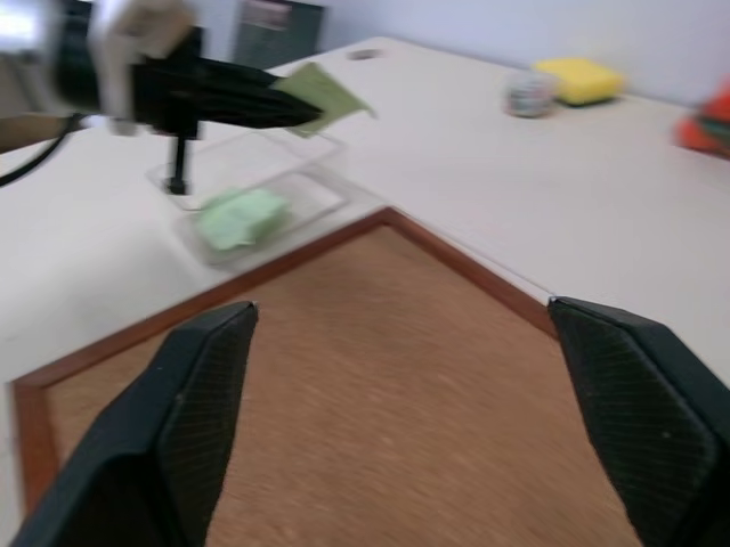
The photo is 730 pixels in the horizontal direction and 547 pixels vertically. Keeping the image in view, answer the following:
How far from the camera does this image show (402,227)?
0.359 metres

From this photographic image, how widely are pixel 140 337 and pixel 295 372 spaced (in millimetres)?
116

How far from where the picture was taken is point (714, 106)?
1.363ft

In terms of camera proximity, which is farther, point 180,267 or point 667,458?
point 180,267

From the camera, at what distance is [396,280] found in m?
0.311

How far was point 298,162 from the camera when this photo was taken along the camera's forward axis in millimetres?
472

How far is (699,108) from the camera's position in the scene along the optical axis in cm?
42.7

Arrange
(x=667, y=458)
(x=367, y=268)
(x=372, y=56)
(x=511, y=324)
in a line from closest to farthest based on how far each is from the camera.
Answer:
(x=667, y=458) → (x=511, y=324) → (x=367, y=268) → (x=372, y=56)

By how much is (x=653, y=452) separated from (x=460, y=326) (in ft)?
0.684

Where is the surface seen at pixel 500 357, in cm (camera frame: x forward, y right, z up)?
(25.5, 8.1, -4.8)

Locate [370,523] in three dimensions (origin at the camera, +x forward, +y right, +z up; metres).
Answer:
(0.193, 0.005, -0.109)

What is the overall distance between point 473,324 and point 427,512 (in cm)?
11.6

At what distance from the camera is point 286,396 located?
24.4 cm

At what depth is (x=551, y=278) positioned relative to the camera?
0.315m

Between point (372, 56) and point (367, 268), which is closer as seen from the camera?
point (367, 268)

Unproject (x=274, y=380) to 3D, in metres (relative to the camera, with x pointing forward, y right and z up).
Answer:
(0.253, -0.048, -0.061)

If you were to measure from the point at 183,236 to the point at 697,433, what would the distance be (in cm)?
39.2

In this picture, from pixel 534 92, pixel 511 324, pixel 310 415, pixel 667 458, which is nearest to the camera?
pixel 667 458

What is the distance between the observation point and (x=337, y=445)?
0.726 ft

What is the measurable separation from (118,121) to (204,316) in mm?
202

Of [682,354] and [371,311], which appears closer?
[682,354]

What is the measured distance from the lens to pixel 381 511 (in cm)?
19.6

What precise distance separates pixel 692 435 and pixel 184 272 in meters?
0.348
